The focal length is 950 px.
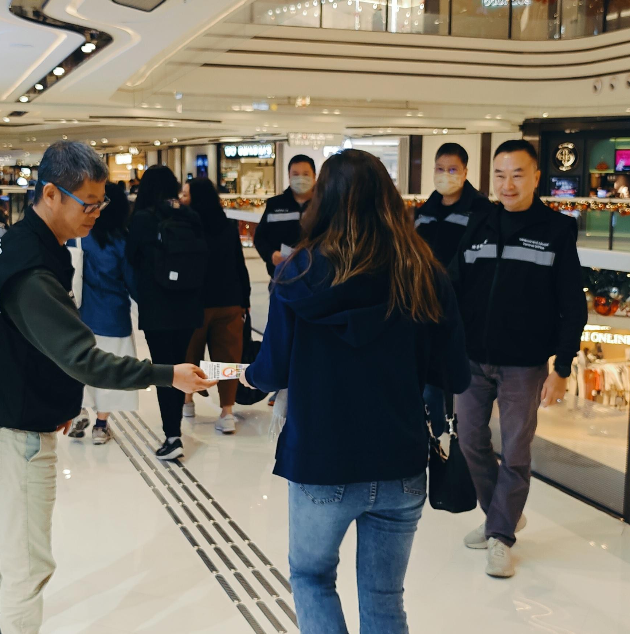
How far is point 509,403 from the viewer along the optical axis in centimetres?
362

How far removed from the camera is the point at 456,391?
2.24 meters

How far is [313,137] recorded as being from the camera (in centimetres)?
2485

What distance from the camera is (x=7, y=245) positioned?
2.45 metres

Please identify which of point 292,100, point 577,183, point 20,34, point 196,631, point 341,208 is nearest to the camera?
point 341,208

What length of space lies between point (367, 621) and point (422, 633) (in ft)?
3.10

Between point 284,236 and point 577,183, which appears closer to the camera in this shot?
point 284,236

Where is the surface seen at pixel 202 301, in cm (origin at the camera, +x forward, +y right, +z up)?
(543, -65, 9)

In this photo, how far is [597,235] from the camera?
20.5 ft

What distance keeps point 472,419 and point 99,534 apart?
1642 millimetres

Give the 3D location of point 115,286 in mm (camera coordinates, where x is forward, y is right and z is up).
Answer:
(5374, -1125, 167)

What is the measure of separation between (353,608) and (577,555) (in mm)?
1087

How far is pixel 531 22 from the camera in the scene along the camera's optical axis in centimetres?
1975

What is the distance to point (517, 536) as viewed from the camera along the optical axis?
4039 mm

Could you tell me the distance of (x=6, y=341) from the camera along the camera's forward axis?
8.12ft

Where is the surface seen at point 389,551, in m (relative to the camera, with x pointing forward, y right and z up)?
(2.17, 0.17, -0.54)

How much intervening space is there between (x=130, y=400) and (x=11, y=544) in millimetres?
2659

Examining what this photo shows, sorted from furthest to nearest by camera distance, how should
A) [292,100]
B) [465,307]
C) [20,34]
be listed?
[292,100], [20,34], [465,307]

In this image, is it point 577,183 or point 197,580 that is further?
point 577,183

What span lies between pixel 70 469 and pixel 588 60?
1694cm

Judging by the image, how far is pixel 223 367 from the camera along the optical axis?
2472 mm

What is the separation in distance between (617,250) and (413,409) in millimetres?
3751

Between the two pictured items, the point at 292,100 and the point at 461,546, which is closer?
the point at 461,546
